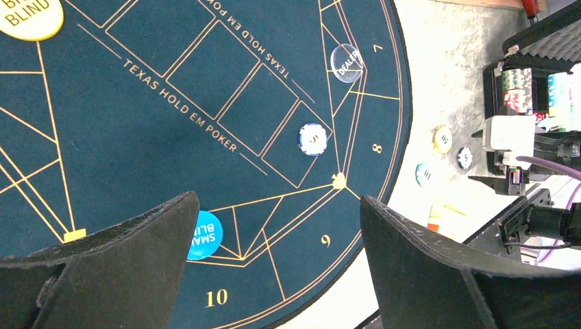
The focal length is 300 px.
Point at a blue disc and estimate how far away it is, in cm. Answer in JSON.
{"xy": [208, 233], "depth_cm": 30.3}
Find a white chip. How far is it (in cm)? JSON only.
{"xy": [311, 133], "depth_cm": 36.1}
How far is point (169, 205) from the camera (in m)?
0.12
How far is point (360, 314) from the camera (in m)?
0.41
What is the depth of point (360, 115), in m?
0.40
